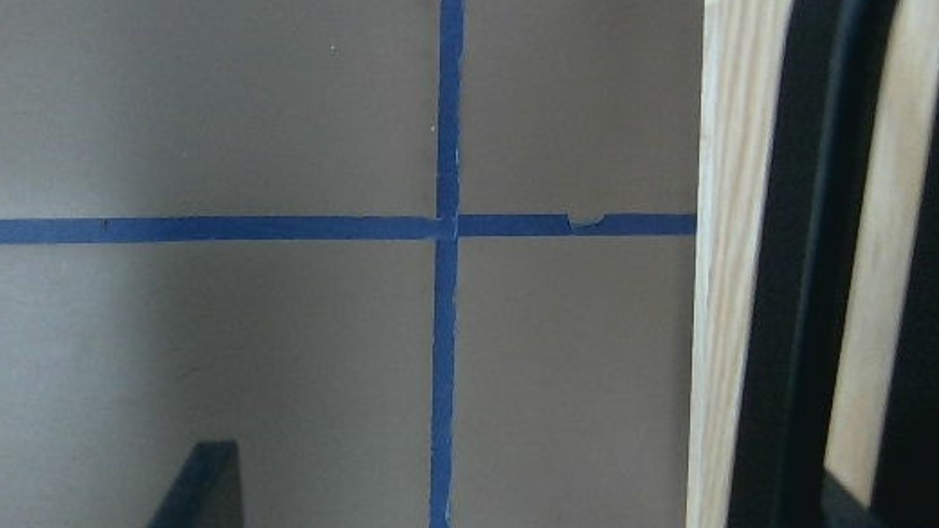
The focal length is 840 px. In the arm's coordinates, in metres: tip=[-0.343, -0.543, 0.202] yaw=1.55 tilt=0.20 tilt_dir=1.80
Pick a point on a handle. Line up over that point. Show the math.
Handle: at (813, 280)
Spot straight below the gripper: (378, 277)
Offset right in the picture: about 0.027 m
Offset up in the picture: about 0.044 m
Picture right, in the arm's axes = (cos(yaw), sin(yaw)) = (cos(1.55), sin(1.55)) = (0.021, 1.000)
Picture up, in the arm's axes = (-sin(yaw), cos(yaw)) = (-1.000, 0.021)
Move = offset right * picture right + offset up * picture up = 0.027 * (0.021, 1.000) + 0.044 * (-1.000, 0.021) = (-0.043, 0.028) m
New position = tip + move = (-0.343, -0.543) + (-0.043, 0.028) = (-0.386, -0.515) m
Distance to move = sqrt((-0.043)^2 + 0.028^2) = 0.051 m
Already lined up (within 0.02 m)? 0.051 >= 0.02, so no
